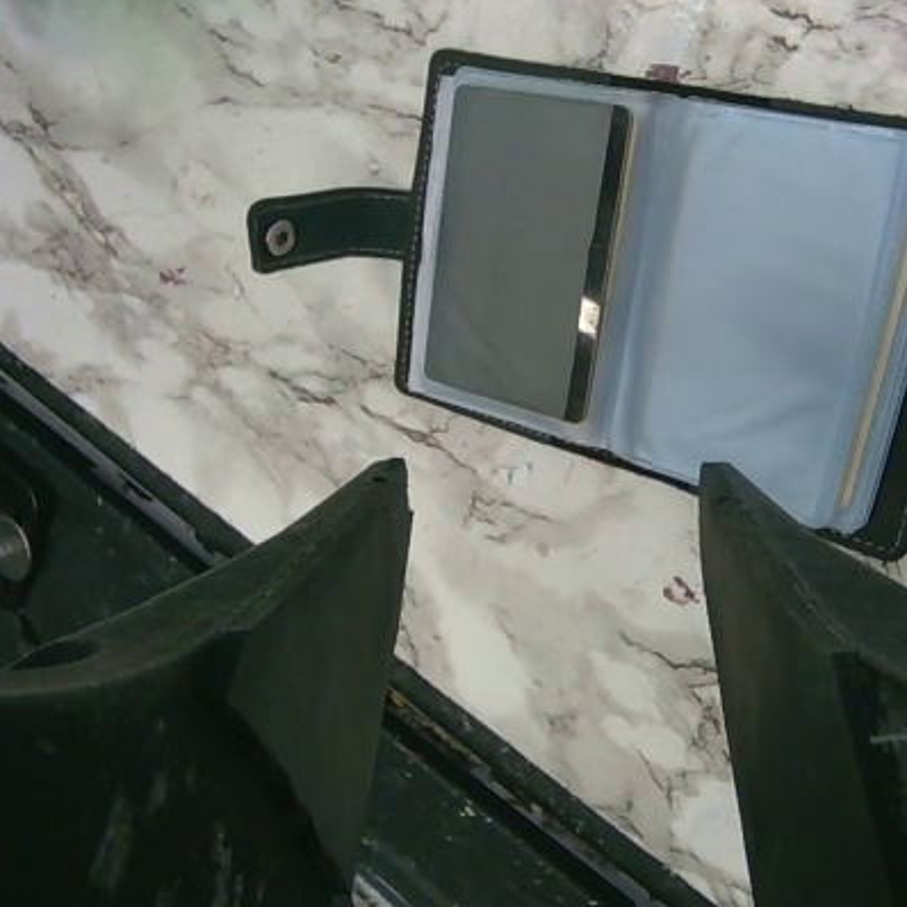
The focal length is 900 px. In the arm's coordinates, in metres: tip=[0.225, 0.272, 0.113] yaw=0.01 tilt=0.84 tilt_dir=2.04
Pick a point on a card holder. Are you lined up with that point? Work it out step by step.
Card holder: at (760, 304)
Going straight down, the gripper lands at: (719, 398)
Offset right in the picture ≈ 0.011 m
Offset up in the picture ≈ 0.025 m
Picture right, in the arm's axes = (cos(yaw), sin(yaw)) = (cos(0.01), sin(0.01)) = (1.000, 0.010)
Picture up, in the arm's axes = (-sin(yaw), cos(yaw)) = (-0.010, 1.000)
Move = offset right * picture right + offset up * picture up = 0.011 * (1.000, 0.010) + 0.025 * (-0.010, 1.000) = (0.011, 0.025) m
Target = tip + move = (0.225, 0.272) + (0.011, 0.025) = (0.236, 0.297) m
Length of the move = sqrt(0.011^2 + 0.025^2) = 0.027 m
Lined up (within 0.02 m)? 0.027 >= 0.02, so no
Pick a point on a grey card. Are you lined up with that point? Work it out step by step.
Grey card: at (523, 247)
Going straight down, the gripper lands at: (719, 398)
Offset right in the picture ≈ -0.056 m
Offset up in the picture ≈ 0.039 m
Picture right, in the arm's axes = (cos(yaw), sin(yaw)) = (cos(0.01), sin(0.01)) = (1.000, 0.010)
Picture up, in the arm's axes = (-sin(yaw), cos(yaw)) = (-0.010, 1.000)
Move = offset right * picture right + offset up * picture up = -0.056 * (1.000, 0.010) + 0.039 * (-0.010, 1.000) = (-0.056, 0.038) m
Target = tip + move = (0.225, 0.272) + (-0.056, 0.038) = (0.169, 0.310) m
Length of the move = sqrt((-0.056)^2 + 0.038^2) = 0.068 m
Lined up (within 0.02 m)? 0.068 >= 0.02, so no
